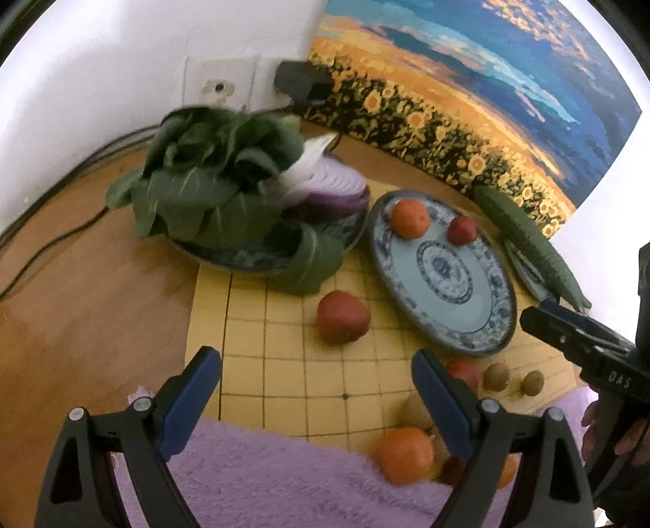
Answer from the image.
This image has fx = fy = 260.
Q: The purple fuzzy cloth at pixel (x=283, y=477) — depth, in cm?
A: About 9.5 cm.
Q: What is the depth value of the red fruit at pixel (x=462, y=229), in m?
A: About 0.232 m.
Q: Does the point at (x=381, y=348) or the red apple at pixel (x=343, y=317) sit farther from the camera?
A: The point at (x=381, y=348).
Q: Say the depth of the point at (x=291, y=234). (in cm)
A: About 15.7 cm.
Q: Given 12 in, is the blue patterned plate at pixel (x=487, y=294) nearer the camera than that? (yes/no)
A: Yes.
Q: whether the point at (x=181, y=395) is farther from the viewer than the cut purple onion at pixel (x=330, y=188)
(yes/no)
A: No.
